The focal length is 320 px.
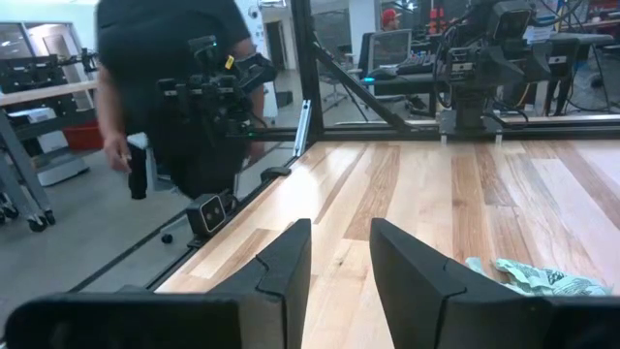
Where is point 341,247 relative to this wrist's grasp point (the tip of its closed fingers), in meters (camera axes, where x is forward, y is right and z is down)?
(0.282, 0.027, 0.070)

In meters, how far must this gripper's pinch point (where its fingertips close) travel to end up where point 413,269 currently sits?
0.040

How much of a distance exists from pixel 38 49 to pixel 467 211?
4427 millimetres

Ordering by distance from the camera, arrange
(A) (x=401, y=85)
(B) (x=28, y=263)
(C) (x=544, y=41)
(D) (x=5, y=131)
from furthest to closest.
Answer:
(D) (x=5, y=131), (B) (x=28, y=263), (A) (x=401, y=85), (C) (x=544, y=41)

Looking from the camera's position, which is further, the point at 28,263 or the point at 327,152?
the point at 28,263

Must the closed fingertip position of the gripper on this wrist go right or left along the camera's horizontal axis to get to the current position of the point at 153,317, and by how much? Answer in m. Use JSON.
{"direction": "left", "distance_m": 0.029}

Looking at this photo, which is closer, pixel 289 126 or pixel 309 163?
pixel 309 163

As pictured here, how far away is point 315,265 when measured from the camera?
0.366 metres

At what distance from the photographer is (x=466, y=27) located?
539 millimetres

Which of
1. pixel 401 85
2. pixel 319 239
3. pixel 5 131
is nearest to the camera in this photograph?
pixel 319 239

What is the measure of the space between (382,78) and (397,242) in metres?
1.257

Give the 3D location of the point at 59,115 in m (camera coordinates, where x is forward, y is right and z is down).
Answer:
(2.656, -2.147, -0.513)

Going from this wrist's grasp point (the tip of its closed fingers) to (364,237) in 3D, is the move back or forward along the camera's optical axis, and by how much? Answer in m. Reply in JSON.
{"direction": "forward", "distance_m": 0.293}

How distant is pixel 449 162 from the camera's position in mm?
583

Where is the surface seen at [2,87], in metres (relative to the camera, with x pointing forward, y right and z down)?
(2.248, -2.223, -0.635)

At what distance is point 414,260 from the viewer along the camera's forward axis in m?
0.074

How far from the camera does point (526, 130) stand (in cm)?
64.5

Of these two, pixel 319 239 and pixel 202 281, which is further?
pixel 319 239

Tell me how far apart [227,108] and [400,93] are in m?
0.685

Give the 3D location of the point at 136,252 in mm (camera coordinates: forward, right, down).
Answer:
(1822, -1021, 446)

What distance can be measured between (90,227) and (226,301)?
2666 mm

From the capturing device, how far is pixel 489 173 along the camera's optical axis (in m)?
0.522

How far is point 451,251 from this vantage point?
358 mm

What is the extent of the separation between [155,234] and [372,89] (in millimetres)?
1599

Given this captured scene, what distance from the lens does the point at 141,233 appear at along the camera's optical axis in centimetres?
202.1

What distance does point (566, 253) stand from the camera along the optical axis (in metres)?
0.333

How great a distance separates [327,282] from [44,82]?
3073 mm
